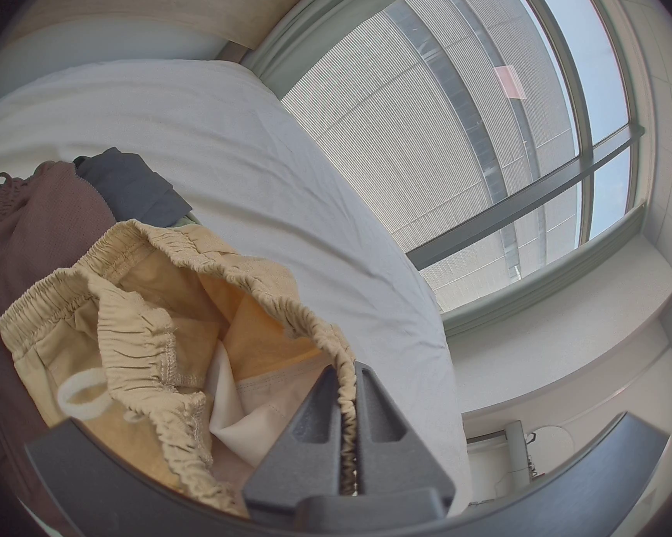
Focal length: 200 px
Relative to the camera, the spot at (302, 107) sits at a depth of 85.5 centimetres.
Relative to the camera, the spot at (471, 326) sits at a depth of 169.1 centimetres.
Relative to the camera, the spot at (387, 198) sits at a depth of 120.5 centimetres.
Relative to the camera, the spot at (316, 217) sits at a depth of 53.5 centimetres.
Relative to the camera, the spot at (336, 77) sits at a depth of 74.7 centimetres.
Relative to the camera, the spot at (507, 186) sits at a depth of 103.2 centimetres.
